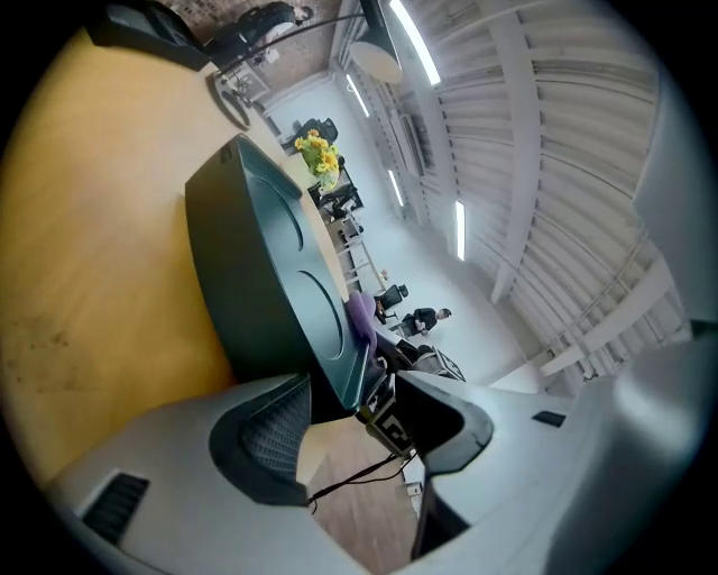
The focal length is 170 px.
| line length the tray near [264, 270] to the surface at [339, 142] (feet) | 17 |
| the surface at [370, 231] camera distance (feet) | 17 |
| lens-to-surface at [339, 142] distance (feet) | 12 |
| distance between the surface at [439, 303] and the purple cloth near [362, 318] (feet) | 12 |
| the surface at [480, 147] distance from viewpoint (feet) | 6 |
| the surface at [373, 199] distance from lens (feet) | 16 |
